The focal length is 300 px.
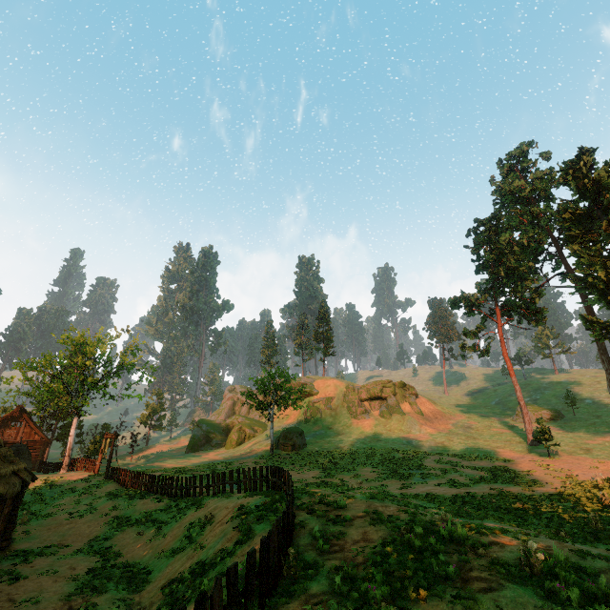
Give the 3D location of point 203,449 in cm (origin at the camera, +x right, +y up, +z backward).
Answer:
(-1655, -2354, -4972)

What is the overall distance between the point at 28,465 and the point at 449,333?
7653cm

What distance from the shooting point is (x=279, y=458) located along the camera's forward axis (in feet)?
112

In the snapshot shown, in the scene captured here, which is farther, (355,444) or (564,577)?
(355,444)

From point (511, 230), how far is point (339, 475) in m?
39.8

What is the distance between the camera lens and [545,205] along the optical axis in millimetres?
41812

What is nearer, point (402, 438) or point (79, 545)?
point (79, 545)

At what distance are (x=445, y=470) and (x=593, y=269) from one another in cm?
2473

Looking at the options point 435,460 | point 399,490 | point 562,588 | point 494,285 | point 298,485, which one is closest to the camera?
point 562,588

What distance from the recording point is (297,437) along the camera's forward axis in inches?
1494

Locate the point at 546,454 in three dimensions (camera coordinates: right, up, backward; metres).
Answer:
(24.17, -14.92, -30.52)

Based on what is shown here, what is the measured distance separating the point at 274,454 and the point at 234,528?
1010 inches

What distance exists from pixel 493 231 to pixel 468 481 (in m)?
33.9

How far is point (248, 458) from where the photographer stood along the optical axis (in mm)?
35844

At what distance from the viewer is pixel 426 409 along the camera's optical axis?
48.3m

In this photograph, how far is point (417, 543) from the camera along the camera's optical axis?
8070mm

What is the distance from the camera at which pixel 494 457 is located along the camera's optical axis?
30781 mm

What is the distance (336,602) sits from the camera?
6.42m

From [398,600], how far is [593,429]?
47.9 metres

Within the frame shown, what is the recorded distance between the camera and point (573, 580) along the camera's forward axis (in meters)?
6.38

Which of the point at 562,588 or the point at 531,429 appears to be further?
the point at 531,429

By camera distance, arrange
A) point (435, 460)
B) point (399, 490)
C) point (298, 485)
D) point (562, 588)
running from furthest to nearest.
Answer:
point (435, 460) > point (298, 485) > point (399, 490) > point (562, 588)

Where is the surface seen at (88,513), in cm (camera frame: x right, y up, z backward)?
(-1442, -1385, -2028)
